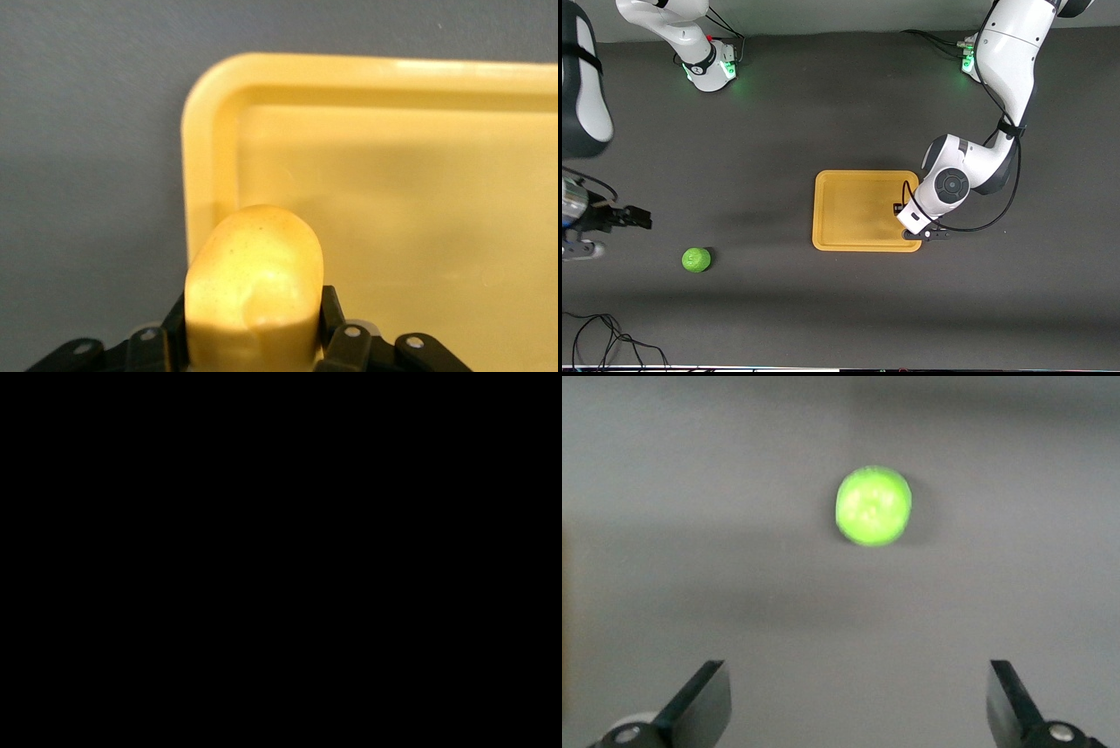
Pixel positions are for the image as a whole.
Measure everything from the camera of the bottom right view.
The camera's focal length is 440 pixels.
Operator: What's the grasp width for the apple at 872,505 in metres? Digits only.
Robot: 0.069
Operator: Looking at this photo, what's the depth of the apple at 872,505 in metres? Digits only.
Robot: 0.382
